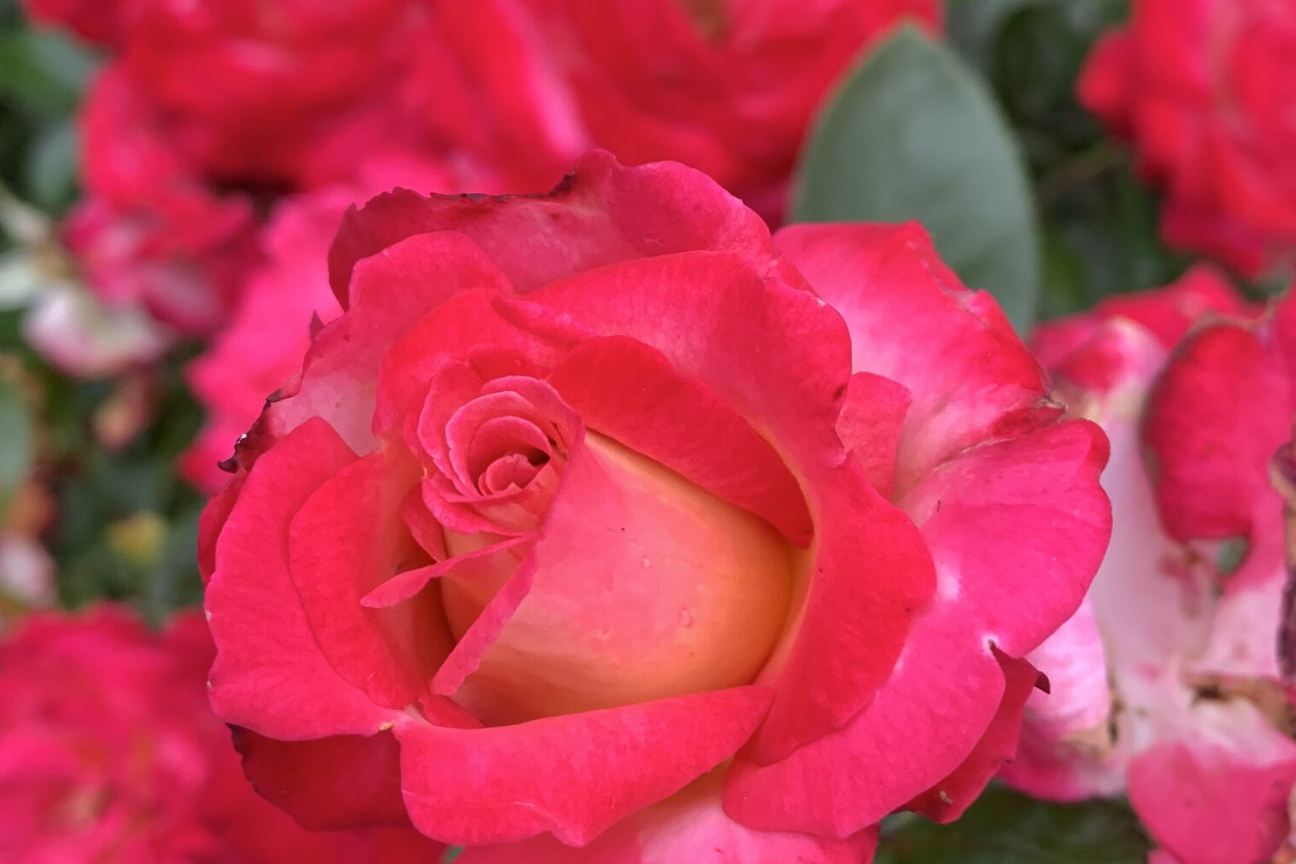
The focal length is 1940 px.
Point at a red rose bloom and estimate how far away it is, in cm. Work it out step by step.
Pixel: (641, 572)
Edge pixels: (252, 769), (1037, 368)
Span in pixels = sqrt((1037 - 252)^2 + (769 - 368)^2) = 881 px
True span ≈ 8.4 cm
Distance from the camera = focal length * true span / span in pixels = 1940 * 8.4 / 881 = 18.5 cm
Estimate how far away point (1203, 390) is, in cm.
22.1
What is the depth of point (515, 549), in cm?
18.3
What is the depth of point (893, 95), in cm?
31.3
